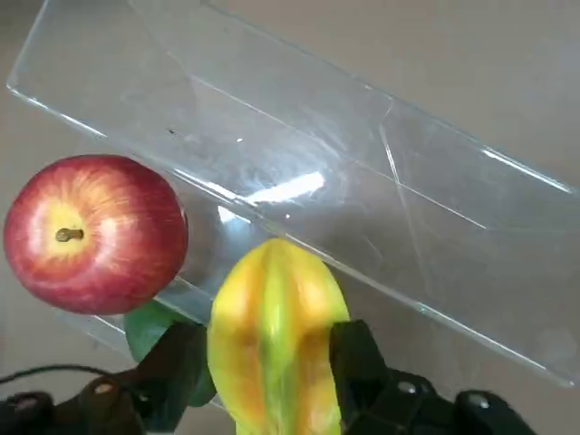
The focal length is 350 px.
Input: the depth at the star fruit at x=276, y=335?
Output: The depth of the star fruit at x=276, y=335 is 6.0 inches.
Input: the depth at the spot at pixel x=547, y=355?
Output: The depth of the spot at pixel x=547, y=355 is 11.7 inches.
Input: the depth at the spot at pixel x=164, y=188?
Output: The depth of the spot at pixel x=164, y=188 is 6.8 inches.
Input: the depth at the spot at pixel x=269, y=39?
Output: The depth of the spot at pixel x=269, y=39 is 11.8 inches.
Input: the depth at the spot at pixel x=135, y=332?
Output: The depth of the spot at pixel x=135, y=332 is 9.2 inches.
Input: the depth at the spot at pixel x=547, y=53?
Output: The depth of the spot at pixel x=547, y=53 is 11.3 inches.
